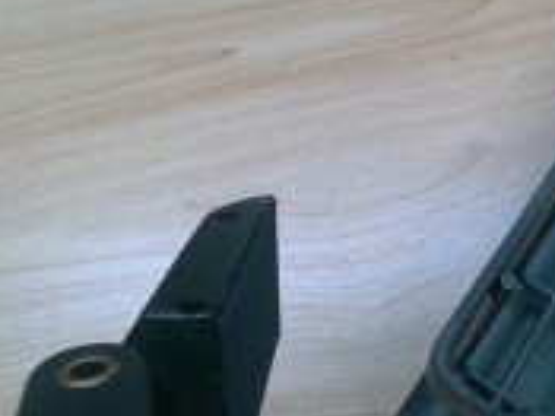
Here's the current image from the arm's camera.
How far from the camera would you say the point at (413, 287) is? ~20.9 cm
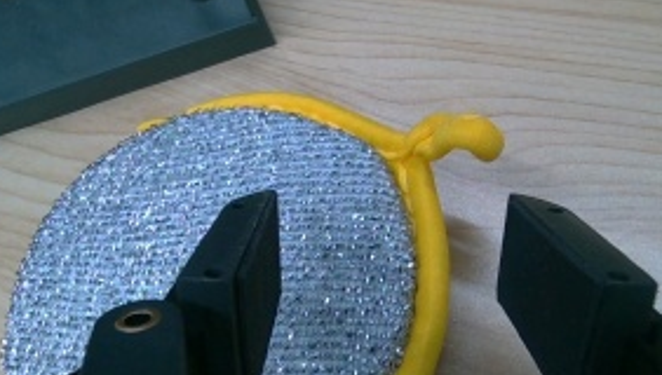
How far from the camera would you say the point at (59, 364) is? ~10.7 cm
